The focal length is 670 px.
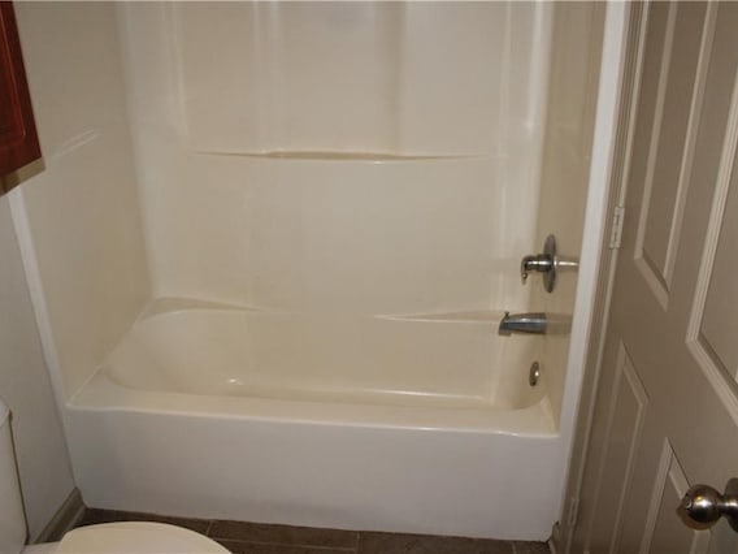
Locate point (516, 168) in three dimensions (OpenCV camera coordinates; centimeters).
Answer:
(48, -35, 217)

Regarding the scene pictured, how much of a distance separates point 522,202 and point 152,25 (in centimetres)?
132

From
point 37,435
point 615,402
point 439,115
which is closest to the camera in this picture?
point 615,402

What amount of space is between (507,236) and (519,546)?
0.97 m

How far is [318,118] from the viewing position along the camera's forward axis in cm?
220

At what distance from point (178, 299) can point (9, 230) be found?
2.85 ft

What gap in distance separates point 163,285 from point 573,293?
151 cm

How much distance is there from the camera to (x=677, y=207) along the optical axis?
3.42 ft

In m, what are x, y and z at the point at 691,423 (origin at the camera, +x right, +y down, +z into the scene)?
(0.46, 0.21, 0.95)

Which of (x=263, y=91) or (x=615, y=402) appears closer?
(x=615, y=402)

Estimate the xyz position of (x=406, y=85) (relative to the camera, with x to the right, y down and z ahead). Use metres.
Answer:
(0.12, -0.61, 2.13)

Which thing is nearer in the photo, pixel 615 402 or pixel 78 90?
pixel 615 402

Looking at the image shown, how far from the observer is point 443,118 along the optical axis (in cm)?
216

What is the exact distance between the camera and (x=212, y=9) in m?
2.08

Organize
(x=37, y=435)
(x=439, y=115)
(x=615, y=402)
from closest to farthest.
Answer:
(x=615, y=402), (x=37, y=435), (x=439, y=115)

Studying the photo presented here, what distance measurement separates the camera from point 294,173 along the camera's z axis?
7.27 ft

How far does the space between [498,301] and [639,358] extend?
1.15 metres

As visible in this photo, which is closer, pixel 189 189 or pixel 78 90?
pixel 78 90

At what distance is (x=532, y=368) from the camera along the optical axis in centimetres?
207

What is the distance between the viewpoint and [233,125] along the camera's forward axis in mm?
2213

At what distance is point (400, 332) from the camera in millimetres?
2331

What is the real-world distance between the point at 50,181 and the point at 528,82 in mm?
1412

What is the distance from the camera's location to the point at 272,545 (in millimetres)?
1850
